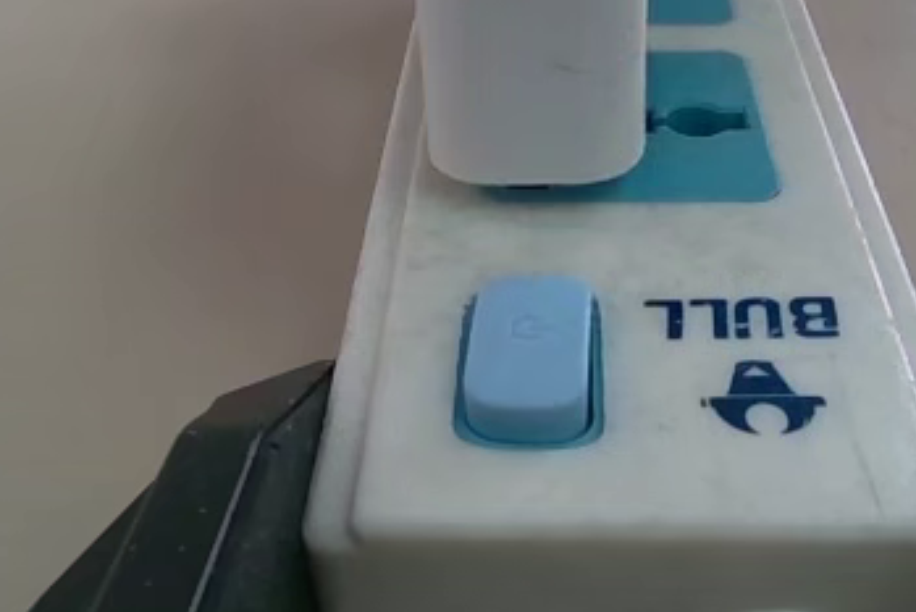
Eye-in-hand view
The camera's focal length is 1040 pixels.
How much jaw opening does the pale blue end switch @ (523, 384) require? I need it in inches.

0.4 inches.

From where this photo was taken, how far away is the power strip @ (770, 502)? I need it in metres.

0.082 metres.

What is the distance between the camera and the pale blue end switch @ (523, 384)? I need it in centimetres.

8.8 centimetres.

